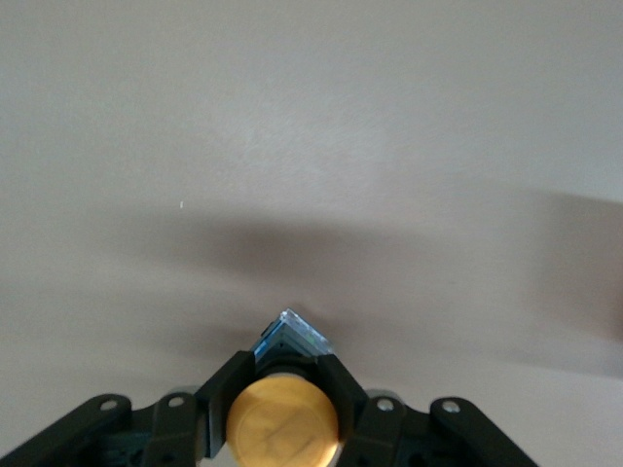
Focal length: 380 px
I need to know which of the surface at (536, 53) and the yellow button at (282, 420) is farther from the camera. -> The surface at (536, 53)
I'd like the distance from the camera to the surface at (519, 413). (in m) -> 0.244 m
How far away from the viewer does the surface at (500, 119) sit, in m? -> 0.223 m
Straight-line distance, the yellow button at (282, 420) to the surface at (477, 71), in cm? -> 21.3 cm
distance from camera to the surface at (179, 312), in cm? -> 22.8 cm
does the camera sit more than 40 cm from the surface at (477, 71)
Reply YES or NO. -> NO
